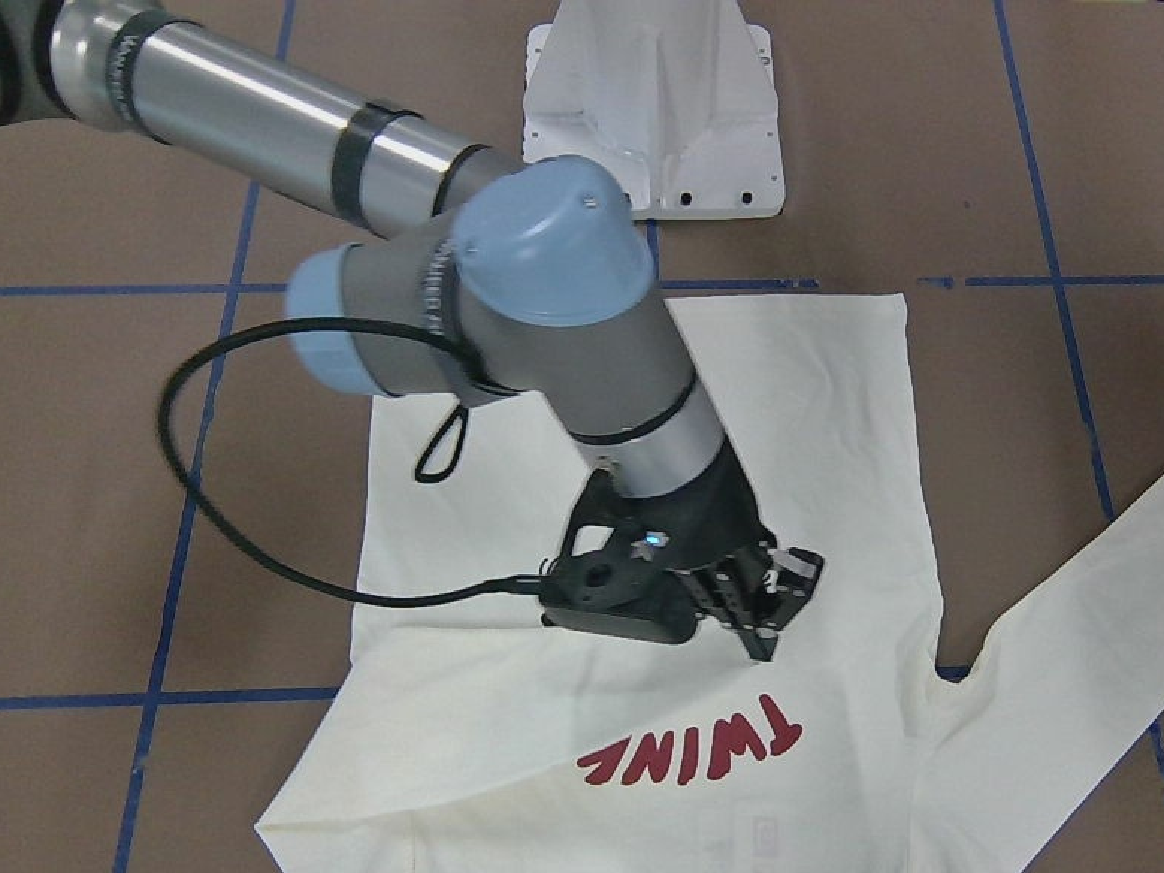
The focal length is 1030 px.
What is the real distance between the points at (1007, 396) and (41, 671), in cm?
85.2
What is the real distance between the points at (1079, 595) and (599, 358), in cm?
57.1
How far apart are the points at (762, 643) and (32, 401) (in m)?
0.72
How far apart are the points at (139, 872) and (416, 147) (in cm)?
55.5
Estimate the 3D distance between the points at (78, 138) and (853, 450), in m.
0.84
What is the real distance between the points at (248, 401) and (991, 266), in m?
0.71
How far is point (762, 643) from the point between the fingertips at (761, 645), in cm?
1.6
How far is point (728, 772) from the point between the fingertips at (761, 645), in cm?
17.3
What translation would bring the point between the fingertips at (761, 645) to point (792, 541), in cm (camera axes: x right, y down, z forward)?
3.3, -6.9, 20.9
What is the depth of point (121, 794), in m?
0.78
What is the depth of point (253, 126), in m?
0.61
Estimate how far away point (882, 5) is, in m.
1.18
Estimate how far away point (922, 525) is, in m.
0.90
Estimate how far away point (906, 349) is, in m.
0.98
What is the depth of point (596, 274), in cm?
43.1
